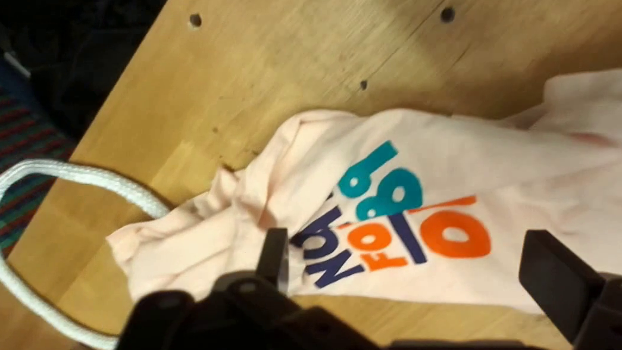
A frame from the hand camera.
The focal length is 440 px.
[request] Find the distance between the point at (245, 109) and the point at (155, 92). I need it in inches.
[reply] 2.9 in
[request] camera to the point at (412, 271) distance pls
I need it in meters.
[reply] 0.348 m
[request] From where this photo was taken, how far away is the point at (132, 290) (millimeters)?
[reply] 404 mm
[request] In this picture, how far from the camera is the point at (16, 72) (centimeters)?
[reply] 133.5 cm
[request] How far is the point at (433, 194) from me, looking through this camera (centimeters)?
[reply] 27.4 cm
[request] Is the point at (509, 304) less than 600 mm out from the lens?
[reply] yes
